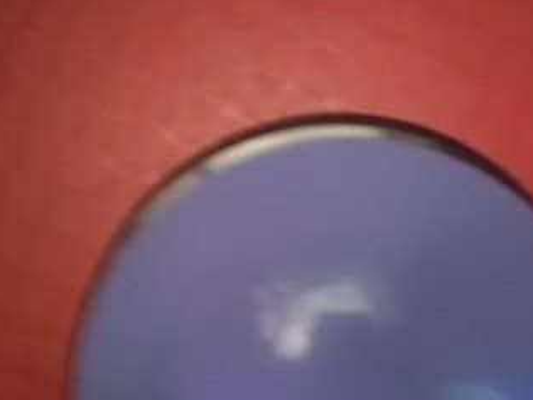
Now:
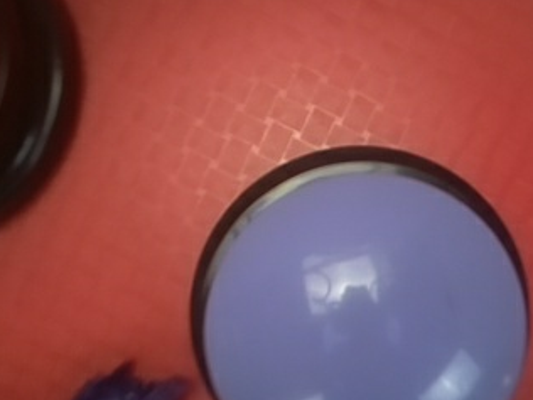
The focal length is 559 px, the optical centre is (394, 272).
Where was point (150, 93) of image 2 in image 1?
[31, 70]
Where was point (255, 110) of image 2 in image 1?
[180, 82]
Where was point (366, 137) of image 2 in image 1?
[342, 109]
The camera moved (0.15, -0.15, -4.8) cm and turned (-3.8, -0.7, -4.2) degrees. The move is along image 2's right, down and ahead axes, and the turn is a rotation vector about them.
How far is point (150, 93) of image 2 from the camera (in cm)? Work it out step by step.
Same point in image 1: (31, 70)
Lens distortion: too large to triangulate
Estimated depth ≈ 14.5 cm
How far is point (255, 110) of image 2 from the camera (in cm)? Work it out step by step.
Same point in image 1: (180, 82)
Lens distortion: small
Without the rotation = (180, 82) rotated by (3.8, 0.7, 4.2) degrees = (198, 25)
Parallax in y = 25 − 110 = -85 px
Pixels from centre = 25 − 272 = -247 px
Depth = (focal length × move down − pixels from centre × move ahead) / parallax = (559 × (-0.15) − (-247) × (-4.8)) / (-85) = (-83.85 − 1185.6) / (-85) = -1269.45 / (-85) = 14.9 cm
